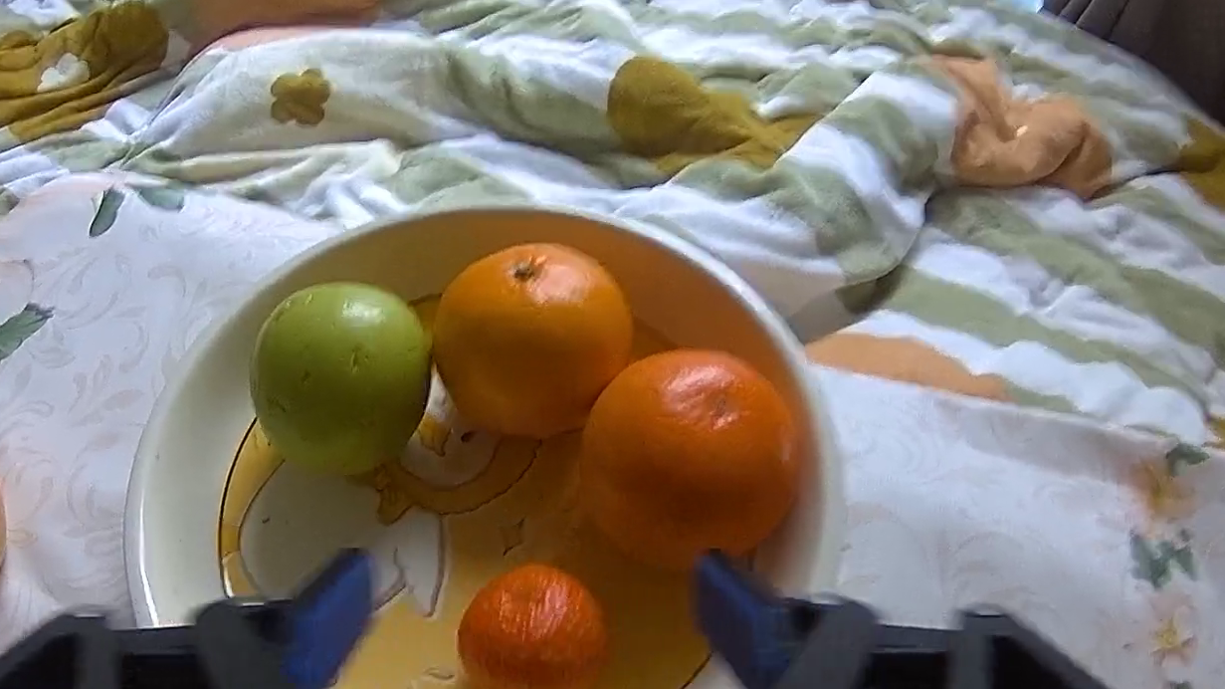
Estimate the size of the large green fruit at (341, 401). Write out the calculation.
True span ≈ 5.3 cm
Endpoints: (341, 283), (341, 473)
Span in the image = 473 - 283 = 190 px
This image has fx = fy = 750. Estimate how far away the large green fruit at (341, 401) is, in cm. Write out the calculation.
Depth = focal length × true span / span in the image = 750 × 5.3 / 190 = 20.9 cm
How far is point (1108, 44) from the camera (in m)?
0.814
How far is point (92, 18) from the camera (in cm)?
77.7
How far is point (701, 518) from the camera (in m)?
0.175
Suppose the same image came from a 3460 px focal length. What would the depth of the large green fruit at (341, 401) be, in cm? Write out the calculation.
Depth = focal length × true span / span in the image = 3460 × 5.3 / 190 = 96.5 cm
